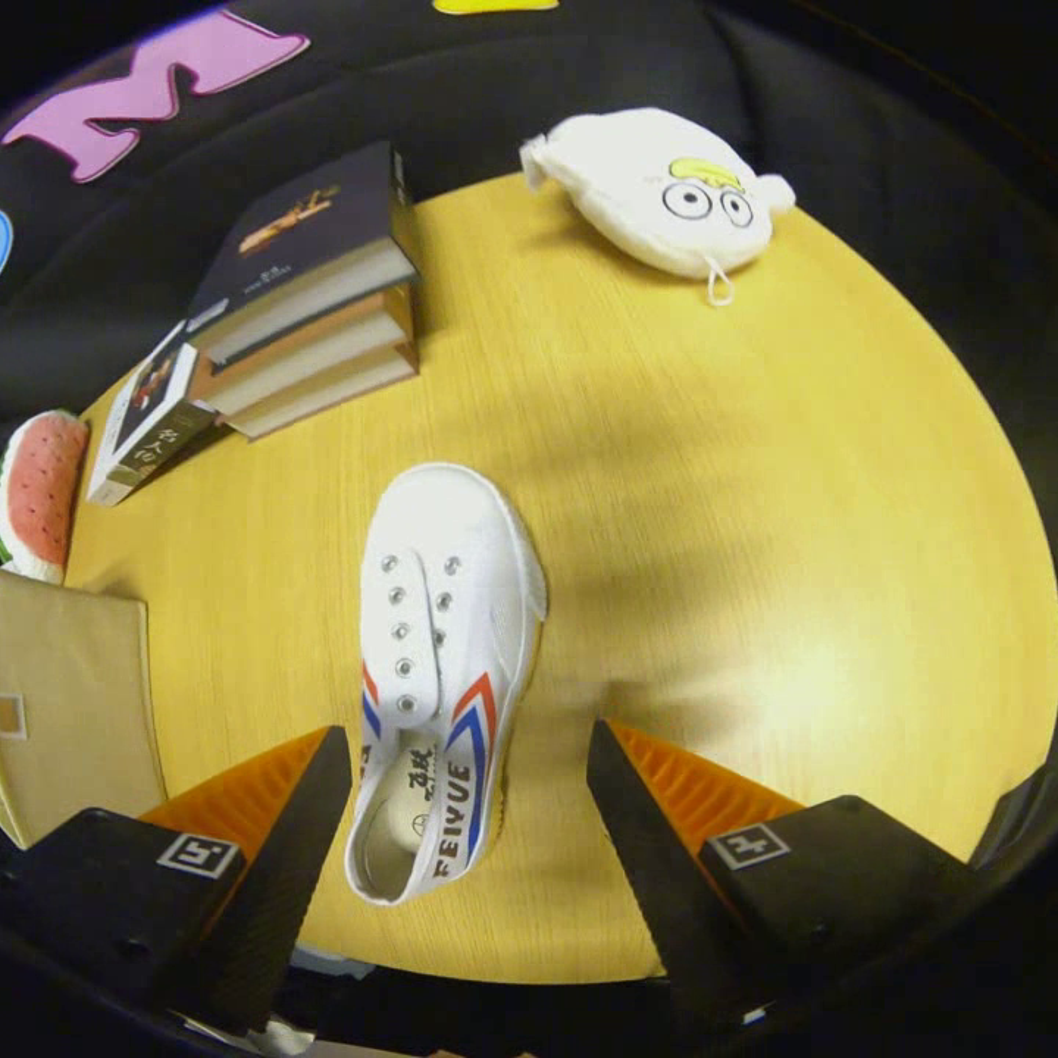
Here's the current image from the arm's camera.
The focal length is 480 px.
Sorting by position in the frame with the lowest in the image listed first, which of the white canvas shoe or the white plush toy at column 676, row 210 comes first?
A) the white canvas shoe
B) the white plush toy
A
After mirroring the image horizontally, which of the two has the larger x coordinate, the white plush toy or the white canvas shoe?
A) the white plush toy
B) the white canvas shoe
B
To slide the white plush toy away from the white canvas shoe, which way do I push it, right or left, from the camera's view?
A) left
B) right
B
